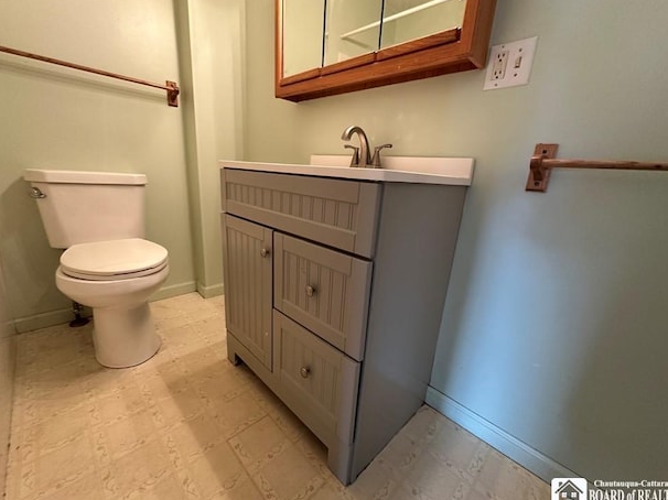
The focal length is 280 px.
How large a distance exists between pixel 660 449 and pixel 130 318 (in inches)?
67.7

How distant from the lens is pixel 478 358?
3.09ft

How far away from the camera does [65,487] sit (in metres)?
0.76

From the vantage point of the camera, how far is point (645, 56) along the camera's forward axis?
1.92ft

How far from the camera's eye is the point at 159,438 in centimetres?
90

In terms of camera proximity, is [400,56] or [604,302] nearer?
[604,302]

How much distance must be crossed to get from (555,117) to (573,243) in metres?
0.33

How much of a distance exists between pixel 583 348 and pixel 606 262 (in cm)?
24

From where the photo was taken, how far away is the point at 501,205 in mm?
825

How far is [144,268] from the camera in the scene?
106cm

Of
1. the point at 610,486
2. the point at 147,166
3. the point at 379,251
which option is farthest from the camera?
the point at 147,166

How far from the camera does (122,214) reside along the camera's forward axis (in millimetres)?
1396

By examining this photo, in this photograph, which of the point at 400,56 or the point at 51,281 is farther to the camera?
the point at 51,281

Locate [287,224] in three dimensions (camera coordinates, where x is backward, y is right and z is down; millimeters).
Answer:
(-794, -131, -73)

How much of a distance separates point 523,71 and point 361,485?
1.23 m

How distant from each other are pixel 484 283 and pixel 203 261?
62.1 inches

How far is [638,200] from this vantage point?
0.62m

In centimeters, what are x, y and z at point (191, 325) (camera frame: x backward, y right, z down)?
(-153, -76, 40)

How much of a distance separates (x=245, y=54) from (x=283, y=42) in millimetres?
474

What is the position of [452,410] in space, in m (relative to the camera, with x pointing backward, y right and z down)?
(-1.04, 0.44, 0.59)

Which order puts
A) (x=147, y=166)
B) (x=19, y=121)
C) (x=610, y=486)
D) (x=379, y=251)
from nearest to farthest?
(x=379, y=251) → (x=610, y=486) → (x=19, y=121) → (x=147, y=166)

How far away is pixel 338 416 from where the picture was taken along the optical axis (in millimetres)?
755

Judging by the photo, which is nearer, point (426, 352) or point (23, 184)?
point (426, 352)
